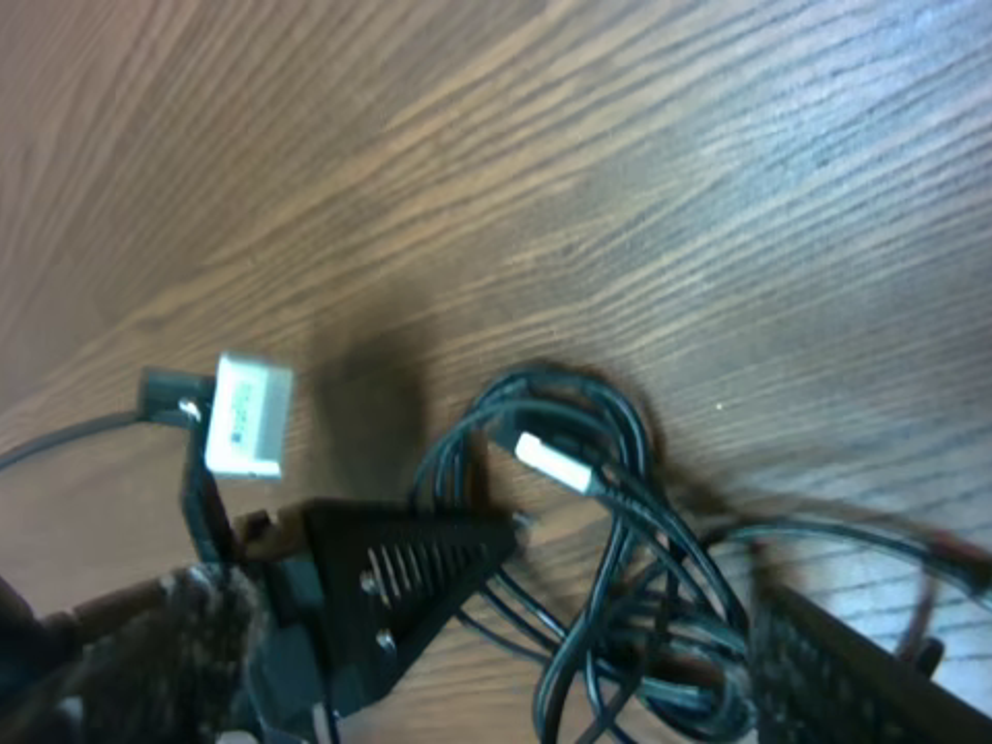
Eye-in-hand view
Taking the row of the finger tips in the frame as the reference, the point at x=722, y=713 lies below it.
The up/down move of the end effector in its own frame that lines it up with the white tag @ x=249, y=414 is 1.3 inches down.
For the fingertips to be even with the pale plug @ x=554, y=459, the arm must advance 5.3 inches.
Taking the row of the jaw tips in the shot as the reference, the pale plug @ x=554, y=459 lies above it.
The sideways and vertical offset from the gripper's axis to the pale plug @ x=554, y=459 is 0.6 inches right and 2.3 inches down.
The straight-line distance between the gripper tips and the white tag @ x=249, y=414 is 5.8 inches.
